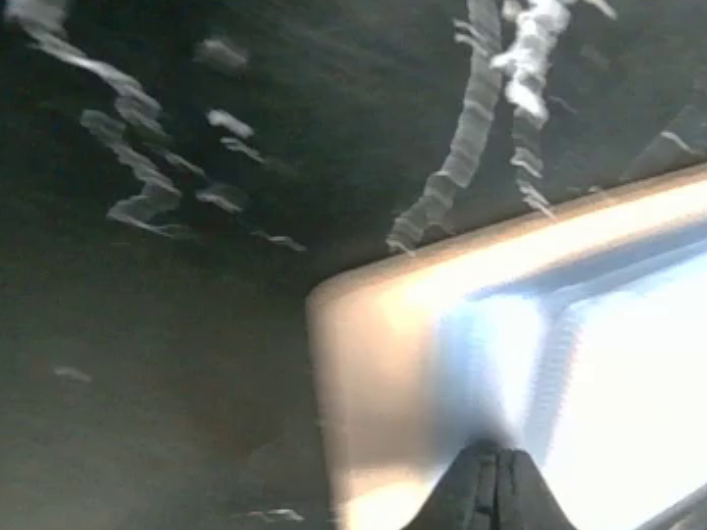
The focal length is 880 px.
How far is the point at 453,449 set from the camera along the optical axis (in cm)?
14.6

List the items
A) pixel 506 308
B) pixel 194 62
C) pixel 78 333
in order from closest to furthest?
pixel 194 62 < pixel 78 333 < pixel 506 308

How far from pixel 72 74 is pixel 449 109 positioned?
3.6 centimetres

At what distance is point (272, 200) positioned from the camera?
3.68 inches

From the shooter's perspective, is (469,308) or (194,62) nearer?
(194,62)

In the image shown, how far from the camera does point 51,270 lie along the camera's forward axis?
0.09 metres

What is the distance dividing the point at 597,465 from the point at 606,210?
0.243 feet

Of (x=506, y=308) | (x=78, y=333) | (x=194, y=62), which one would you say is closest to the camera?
(x=194, y=62)

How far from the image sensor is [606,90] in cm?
9.9

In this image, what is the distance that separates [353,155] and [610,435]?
9.6cm

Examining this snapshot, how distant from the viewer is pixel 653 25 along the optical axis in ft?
0.30

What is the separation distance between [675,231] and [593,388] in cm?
3.6

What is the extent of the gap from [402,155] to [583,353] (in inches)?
2.23

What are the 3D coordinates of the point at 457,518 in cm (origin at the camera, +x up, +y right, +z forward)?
(-3.0, 1.2, 10.3)

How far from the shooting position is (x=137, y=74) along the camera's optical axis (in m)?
0.08

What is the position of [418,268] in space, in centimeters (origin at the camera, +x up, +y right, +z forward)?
(-0.1, 0.9, 11.2)

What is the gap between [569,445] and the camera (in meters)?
0.16

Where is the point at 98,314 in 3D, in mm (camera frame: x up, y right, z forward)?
(-6, -26, 98)

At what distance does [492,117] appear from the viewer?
9.5 cm

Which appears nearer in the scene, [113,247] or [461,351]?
[113,247]

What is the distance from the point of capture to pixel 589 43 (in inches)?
3.61

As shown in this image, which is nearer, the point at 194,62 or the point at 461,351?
the point at 194,62
